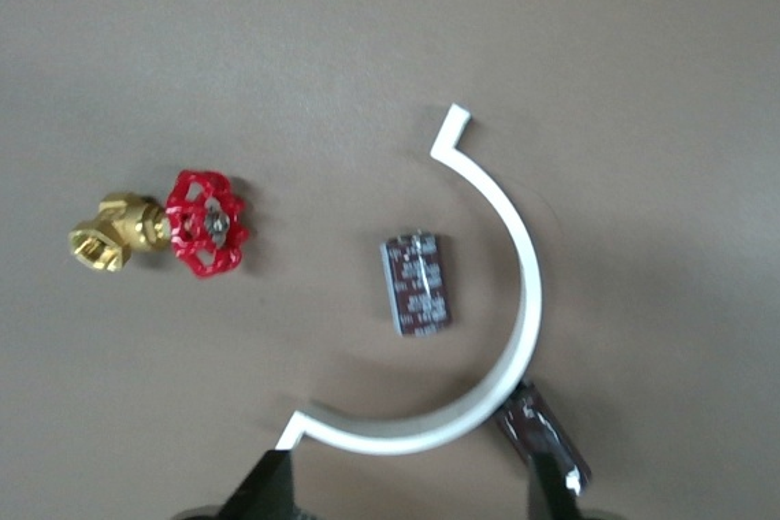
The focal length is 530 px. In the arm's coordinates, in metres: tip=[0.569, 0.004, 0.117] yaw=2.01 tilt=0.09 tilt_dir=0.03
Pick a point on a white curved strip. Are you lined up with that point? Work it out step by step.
White curved strip: pixel (433, 429)
Spot straight below the gripper: (432, 364)
Offset right in the picture ≈ 0.001 m
Offset up in the picture ≈ -0.028 m
Picture right, in the arm's axes = (cos(yaw), sin(yaw)) = (cos(2.01), sin(2.01)) = (-0.425, 0.905)
Picture up, in the arm's axes = (-sin(yaw), cos(yaw)) = (-0.905, -0.425)
Move = offset right * picture right + offset up * picture up = 0.001 * (-0.425, 0.905) + (-0.028) * (-0.905, -0.425) = (0.025, 0.013) m
New position = tip + move = (0.569, 0.004) + (0.025, 0.013) = (0.594, 0.017) m
Distance to move = sqrt(0.025^2 + 0.013^2) = 0.028 m
Lined up (within 0.02 m)? 0.028 >= 0.02, so no
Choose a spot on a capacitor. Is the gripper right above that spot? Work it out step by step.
Capacitor: pixel (412, 256)
Spot straight below the gripper: (432, 364)
Offset right in the picture ≈ -0.006 m
Offset up in the picture ≈ 0.062 m
Picture right, in the arm's axes = (cos(yaw), sin(yaw)) = (cos(2.01), sin(2.01)) = (-0.425, 0.905)
Picture up, in the arm's axes = (-sin(yaw), cos(yaw)) = (-0.905, -0.425)
Move = offset right * picture right + offset up * picture up = -0.006 * (-0.425, 0.905) + 0.062 * (-0.905, -0.425) = (-0.054, -0.032) m
New position = tip + move = (0.569, 0.004) + (-0.054, -0.032) = (0.515, -0.028) m
Distance to move = sqrt((-0.054)^2 + (-0.032)^2) = 0.063 m
Lined up (within 0.02 m)? 0.063 >= 0.02, so no
